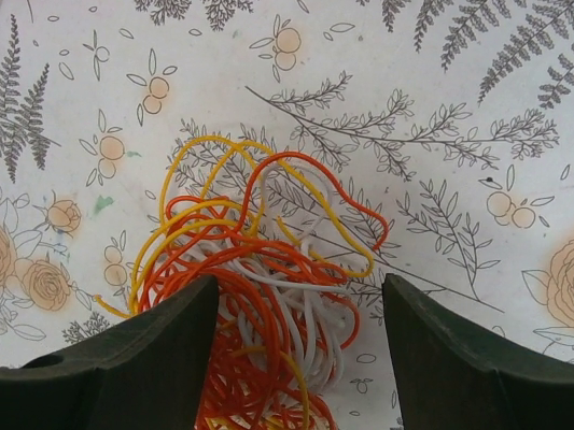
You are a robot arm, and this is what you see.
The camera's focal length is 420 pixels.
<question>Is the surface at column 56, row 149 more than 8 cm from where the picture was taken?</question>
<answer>yes</answer>
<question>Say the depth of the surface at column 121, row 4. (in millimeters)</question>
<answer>It's about 189 mm away.</answer>
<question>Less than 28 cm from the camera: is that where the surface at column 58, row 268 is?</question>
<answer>yes</answer>
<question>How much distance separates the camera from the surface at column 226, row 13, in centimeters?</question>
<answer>The camera is 17.7 cm from the surface at column 226, row 13.</answer>
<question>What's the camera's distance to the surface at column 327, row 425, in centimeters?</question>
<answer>That's 18.8 cm.</answer>
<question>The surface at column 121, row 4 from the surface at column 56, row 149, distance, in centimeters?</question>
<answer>I'd say 7.4 cm.</answer>
